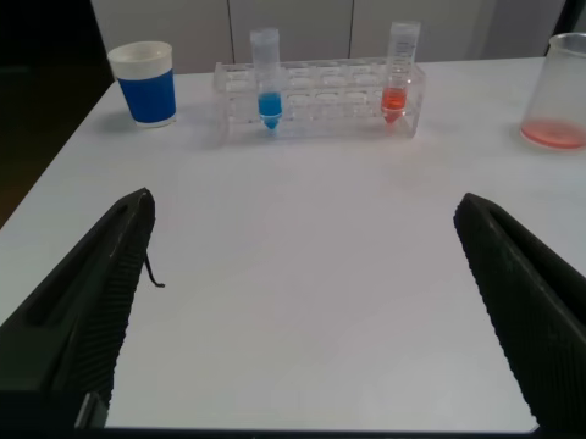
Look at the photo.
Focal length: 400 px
**What is the depth value of the blue tube seen at (x=269, y=89) (m)? A rough figure will do. Digits only.**
0.45

**What's the range from the camera to the point at (x=88, y=281) (m)? A rough figure will do. Digits only.**
0.08

**Work out how far the point at (x=230, y=77) is from the blue tube seen at (x=269, y=89). I need it in m. A rough figure will do. Digits only.**
0.06

**Is the point at (x=230, y=77) further back in the scene than the point at (x=344, y=349)? Yes or no?**
yes

**Find the distance between the point at (x=455, y=344) and the point at (x=557, y=199). I need it in m. A rough figure will do. Digits only.**
0.21

**Say the depth of the point at (x=557, y=199). I need it in m. A rough figure will do. Digits only.**
0.39

**The point at (x=459, y=289) — depth (m)? A rough figure will do. Digits only.**
0.31

